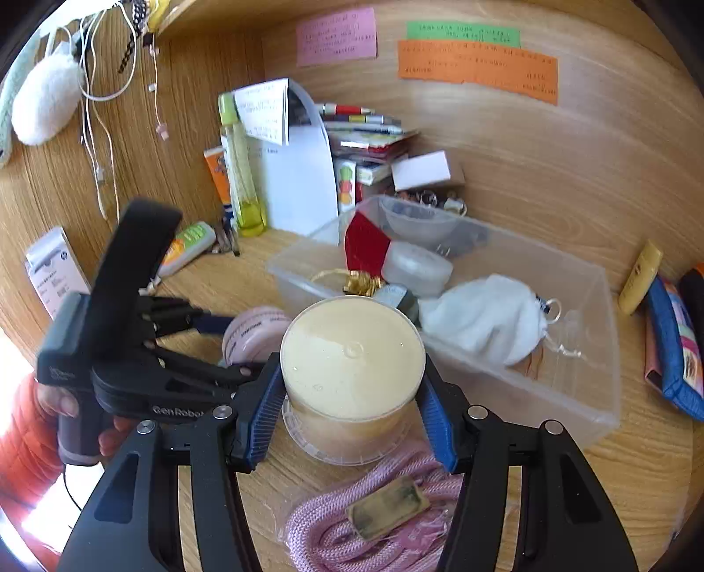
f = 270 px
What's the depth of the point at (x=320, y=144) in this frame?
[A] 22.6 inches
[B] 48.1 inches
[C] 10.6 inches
C
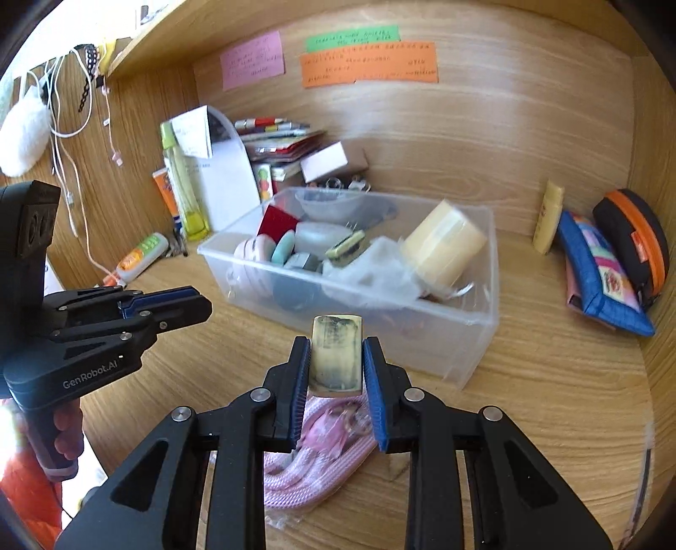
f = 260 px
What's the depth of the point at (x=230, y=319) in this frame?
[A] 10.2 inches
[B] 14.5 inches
A
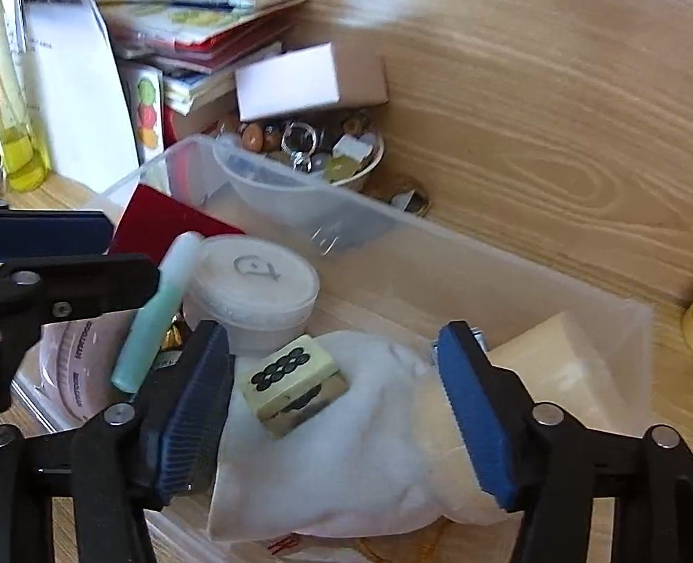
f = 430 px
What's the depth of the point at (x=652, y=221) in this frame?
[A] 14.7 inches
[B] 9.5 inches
B
